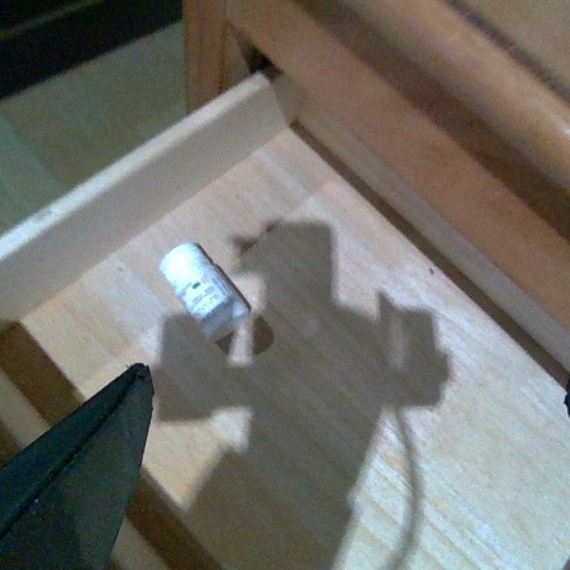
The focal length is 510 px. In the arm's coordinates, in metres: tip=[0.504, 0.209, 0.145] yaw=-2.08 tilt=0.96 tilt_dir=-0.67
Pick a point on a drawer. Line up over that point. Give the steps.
Drawer: pixel (378, 423)
Going straight down, the gripper lands at: (245, 454)
Error right in the picture ≈ 0.075 m
Error up in the picture ≈ 0.019 m
Picture right, in the arm's axes = (cos(yaw), sin(yaw)) = (cos(-2.08), sin(-2.08)) = (-0.487, -0.873)
Picture up, in the arm's axes = (-sin(yaw), cos(yaw)) = (0.873, -0.487)
Move = error right * picture right + error up * picture up = 0.075 * (-0.487, -0.873) + 0.019 * (0.873, -0.487) = (-0.020, -0.075) m
Goal = tip + move = (0.504, 0.209) + (-0.020, -0.075) = (0.484, 0.134) m
Distance to move = sqrt((-0.020)^2 + (-0.075)^2) = 0.078 m
Lined up before the move (within 0.02 m)? 0.078 >= 0.02, so no
